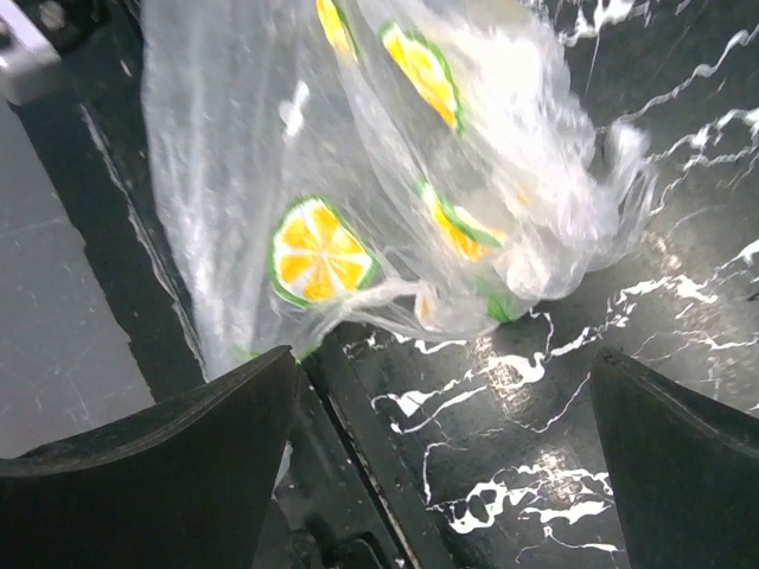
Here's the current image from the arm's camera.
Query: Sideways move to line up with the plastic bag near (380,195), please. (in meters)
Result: left 0.033
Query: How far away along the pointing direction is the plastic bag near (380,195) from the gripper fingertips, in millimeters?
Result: 131
